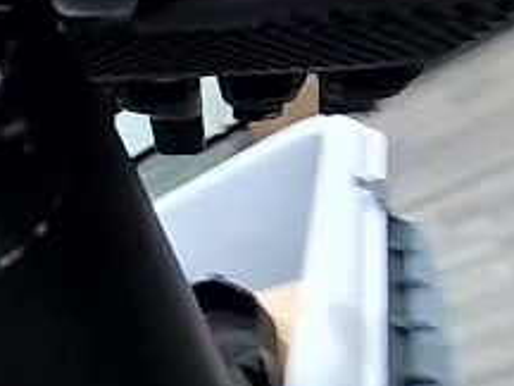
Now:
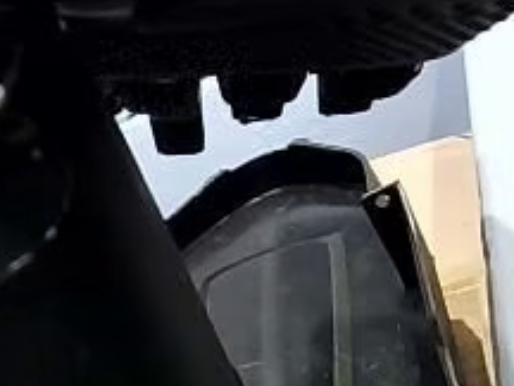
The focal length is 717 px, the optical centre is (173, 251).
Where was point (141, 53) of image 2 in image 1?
on the gripper
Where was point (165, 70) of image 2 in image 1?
on the gripper
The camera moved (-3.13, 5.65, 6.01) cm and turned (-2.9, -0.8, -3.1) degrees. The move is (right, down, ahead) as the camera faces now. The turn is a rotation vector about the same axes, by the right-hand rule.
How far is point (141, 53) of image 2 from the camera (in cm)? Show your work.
Same point in image 1: it moves with the camera, so can't triangulate
Depth ≈ 6.5 cm
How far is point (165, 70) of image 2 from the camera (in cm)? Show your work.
Same point in image 1: it moves with the camera, so can't triangulate
Depth ≈ 7.0 cm
